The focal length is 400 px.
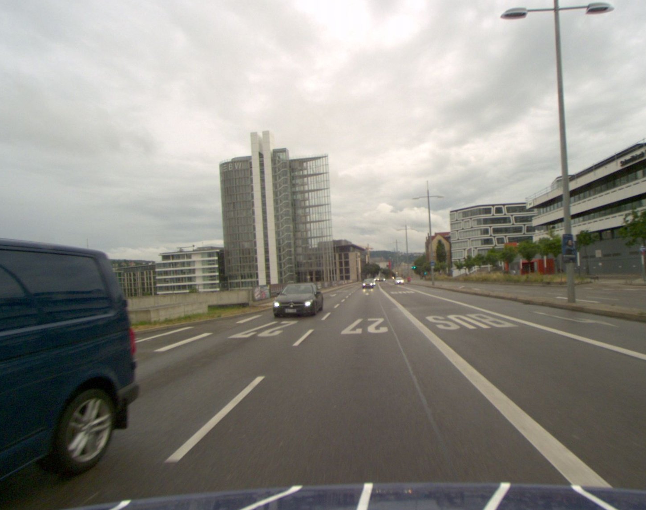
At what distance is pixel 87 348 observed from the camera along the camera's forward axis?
12.3 ft

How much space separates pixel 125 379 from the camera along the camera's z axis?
424 centimetres

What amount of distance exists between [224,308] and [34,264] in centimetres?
2203

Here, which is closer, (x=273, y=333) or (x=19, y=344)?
(x=19, y=344)

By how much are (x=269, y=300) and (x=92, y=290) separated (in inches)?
935

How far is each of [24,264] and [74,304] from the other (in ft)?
1.54

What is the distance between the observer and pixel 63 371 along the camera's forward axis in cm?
341

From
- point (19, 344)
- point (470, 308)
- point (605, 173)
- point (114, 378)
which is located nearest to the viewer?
point (19, 344)

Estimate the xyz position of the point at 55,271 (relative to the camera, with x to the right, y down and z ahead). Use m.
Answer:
(-2.19, 0.15, 3.68)

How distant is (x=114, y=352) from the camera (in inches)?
161

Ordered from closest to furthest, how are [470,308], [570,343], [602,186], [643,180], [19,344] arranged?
1. [19,344]
2. [570,343]
3. [470,308]
4. [643,180]
5. [602,186]

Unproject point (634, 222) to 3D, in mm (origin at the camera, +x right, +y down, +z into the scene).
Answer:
(41247, -4198, 49208)

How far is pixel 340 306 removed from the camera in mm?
22819

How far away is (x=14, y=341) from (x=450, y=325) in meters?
11.5

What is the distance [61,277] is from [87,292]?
0.30 m

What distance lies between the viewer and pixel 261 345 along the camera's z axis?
1071 centimetres

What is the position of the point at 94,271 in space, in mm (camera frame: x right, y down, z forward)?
(-2144, 185, 4177)

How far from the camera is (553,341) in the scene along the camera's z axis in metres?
8.71

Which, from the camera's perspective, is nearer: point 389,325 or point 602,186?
point 389,325

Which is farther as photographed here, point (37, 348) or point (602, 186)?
point (602, 186)

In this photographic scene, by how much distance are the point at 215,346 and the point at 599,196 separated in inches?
2870

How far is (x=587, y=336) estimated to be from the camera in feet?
30.1

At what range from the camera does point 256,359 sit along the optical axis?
879 centimetres
